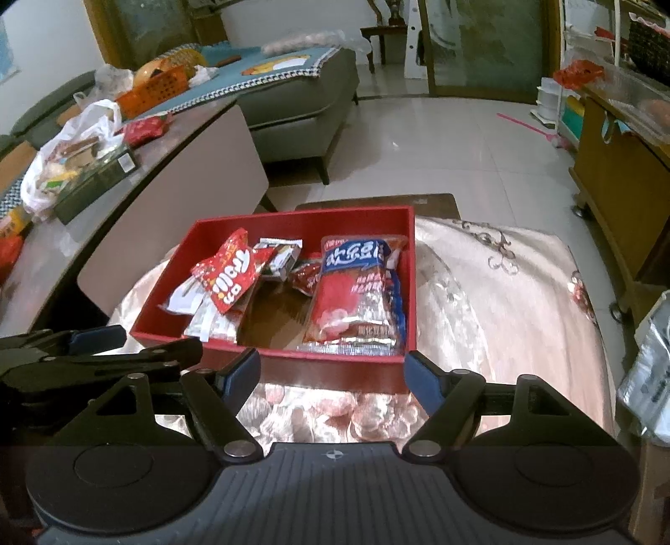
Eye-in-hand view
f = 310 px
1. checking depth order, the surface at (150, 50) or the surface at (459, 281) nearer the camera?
The surface at (459, 281)
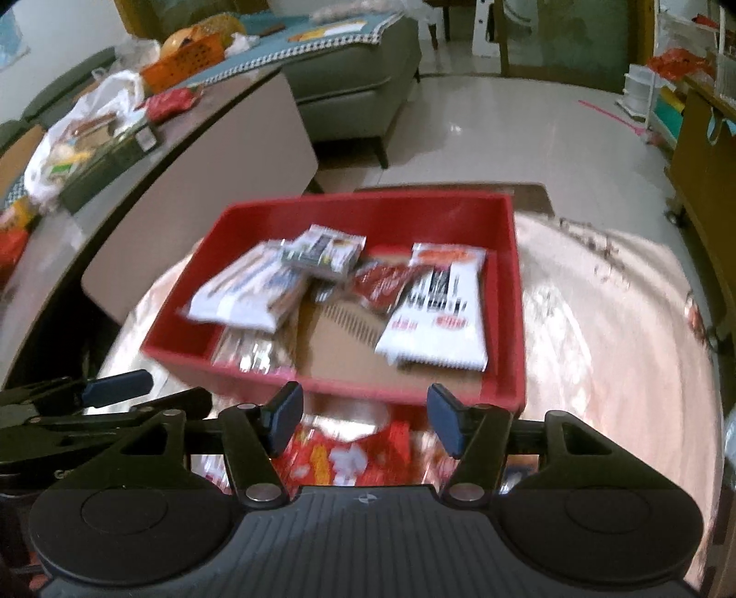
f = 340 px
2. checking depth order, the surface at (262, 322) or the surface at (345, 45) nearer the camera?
The surface at (262, 322)
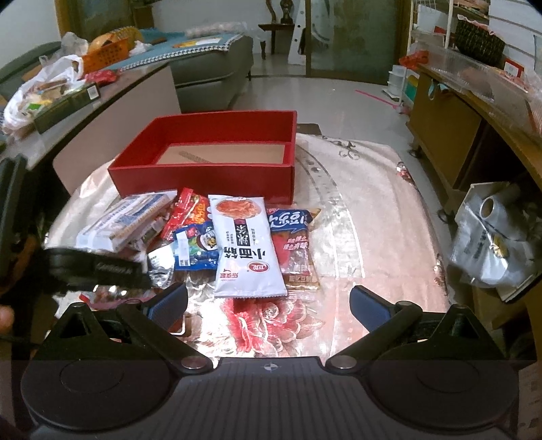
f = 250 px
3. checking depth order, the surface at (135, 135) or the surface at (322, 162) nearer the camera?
The surface at (322, 162)
